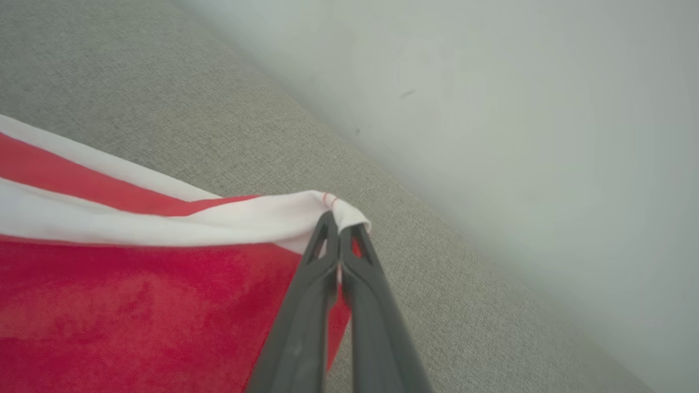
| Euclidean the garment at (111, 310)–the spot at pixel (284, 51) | 378 mm. |
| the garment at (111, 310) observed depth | 138 mm. |
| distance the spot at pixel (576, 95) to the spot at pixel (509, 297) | 199 mm. |
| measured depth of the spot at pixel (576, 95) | 274 mm. |
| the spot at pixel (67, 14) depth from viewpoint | 221 mm. |
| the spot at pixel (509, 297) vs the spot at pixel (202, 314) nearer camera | The spot at pixel (202, 314). |
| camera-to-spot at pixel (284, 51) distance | 417 mm. |
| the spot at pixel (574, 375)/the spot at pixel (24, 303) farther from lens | The spot at pixel (574, 375). |
